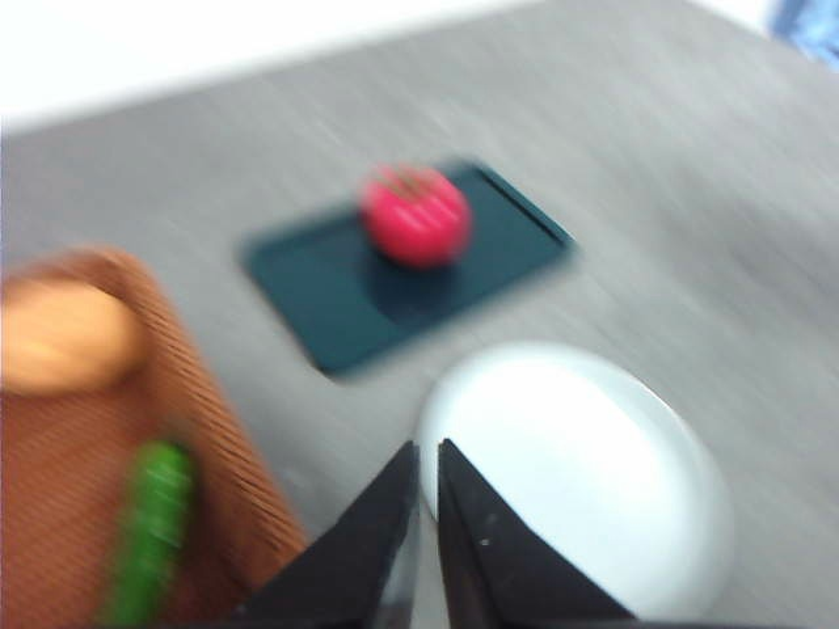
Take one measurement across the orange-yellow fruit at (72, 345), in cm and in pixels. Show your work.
Actual size ≈ 7.3 cm
Endpoints: (72, 281), (72, 392)
Size in the image = 392 − 281 = 111 px
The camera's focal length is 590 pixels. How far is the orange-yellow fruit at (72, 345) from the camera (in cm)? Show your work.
Distance = focal length × actual size ÷ size in the image = 590 × 7.3 ÷ 111 = 38.8 cm
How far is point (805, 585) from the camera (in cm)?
36.4
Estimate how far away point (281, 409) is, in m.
0.417
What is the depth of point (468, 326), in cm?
48.1
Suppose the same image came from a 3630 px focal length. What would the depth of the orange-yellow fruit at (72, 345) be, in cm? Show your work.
Distance = focal length × actual size ÷ size in the image = 3630 × 7.3 ÷ 111 = 238.7 cm
